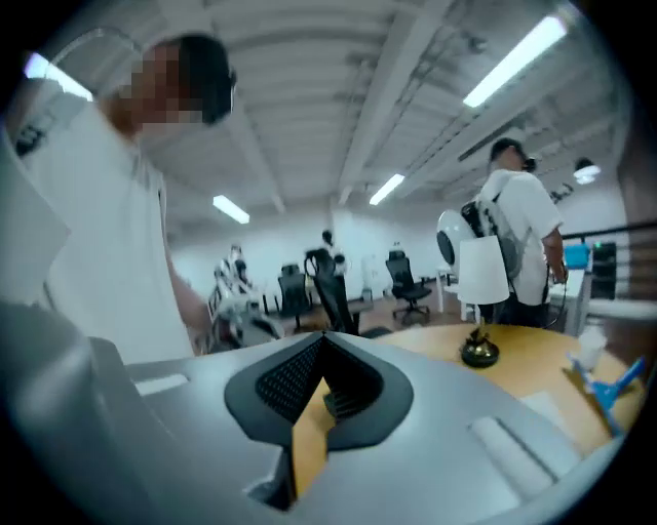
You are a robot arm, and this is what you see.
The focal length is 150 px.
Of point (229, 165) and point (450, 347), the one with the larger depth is point (229, 165).
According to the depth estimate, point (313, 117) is 1.77 metres from the camera.
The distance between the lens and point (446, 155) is 2.54 metres.
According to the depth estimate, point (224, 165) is 2.29 metres from the camera.
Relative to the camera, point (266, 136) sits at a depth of 1.96 metres.
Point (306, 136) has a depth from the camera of 2.15 metres.
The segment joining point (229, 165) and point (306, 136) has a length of 1.52 metres.
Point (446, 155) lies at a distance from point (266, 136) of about 3.64 metres.
